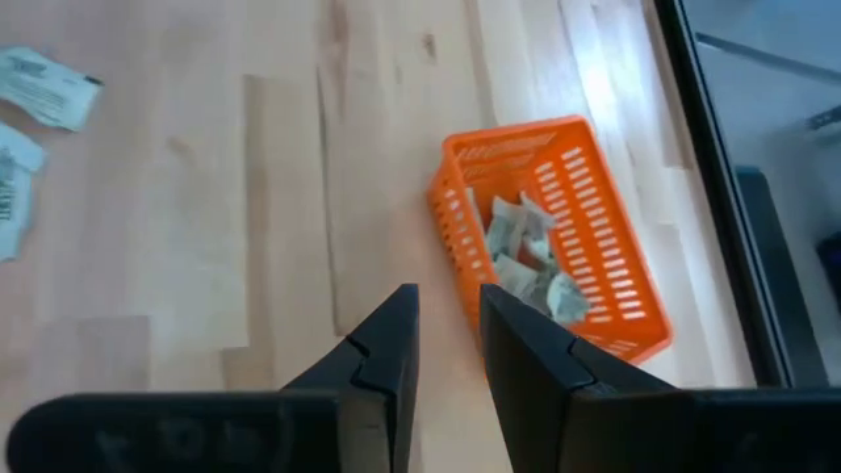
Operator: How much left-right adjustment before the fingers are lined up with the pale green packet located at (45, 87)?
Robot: 18.7 cm left or so.
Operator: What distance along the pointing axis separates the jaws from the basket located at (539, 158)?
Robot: About 20.6 cm.
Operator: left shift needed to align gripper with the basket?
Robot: nope
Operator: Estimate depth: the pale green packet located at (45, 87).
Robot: The pale green packet located at (45, 87) sits about 20.1 cm away.
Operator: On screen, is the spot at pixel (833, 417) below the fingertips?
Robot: Yep.
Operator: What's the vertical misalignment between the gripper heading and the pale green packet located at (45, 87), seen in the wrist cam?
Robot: Shift 5.0 cm up to line up.
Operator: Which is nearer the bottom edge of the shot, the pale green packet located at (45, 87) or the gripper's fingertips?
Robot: The gripper's fingertips are nearer the bottom of the shot than the pale green packet located at (45, 87).
